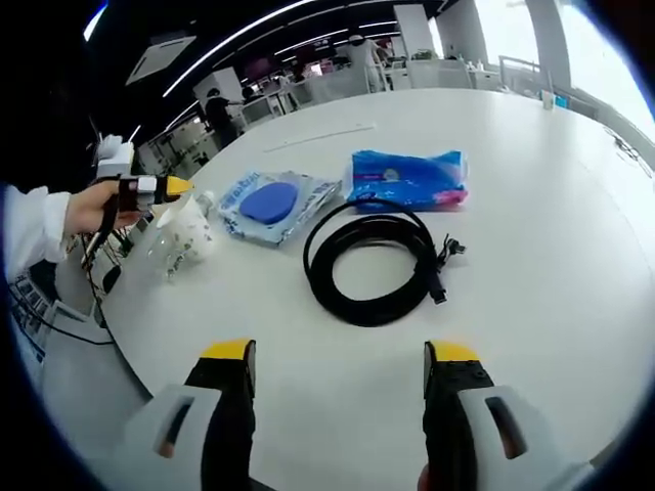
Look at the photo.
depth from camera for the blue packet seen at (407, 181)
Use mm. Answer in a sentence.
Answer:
From where the picture was taken, the blue packet seen at (407, 181) is about 228 millimetres away.
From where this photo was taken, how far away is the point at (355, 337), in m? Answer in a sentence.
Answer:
The camera sees the point at (355, 337) at a depth of 0.142 metres.
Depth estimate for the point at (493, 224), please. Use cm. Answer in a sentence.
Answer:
The point at (493, 224) has a depth from the camera of 16.7 centimetres.
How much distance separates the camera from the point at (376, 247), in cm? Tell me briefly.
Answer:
The point at (376, 247) is at a depth of 19.2 centimetres.
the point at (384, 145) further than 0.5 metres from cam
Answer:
Nope
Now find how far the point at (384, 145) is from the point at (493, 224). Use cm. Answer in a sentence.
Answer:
The distance separating the point at (493, 224) and the point at (384, 145) is roughly 24.0 centimetres.
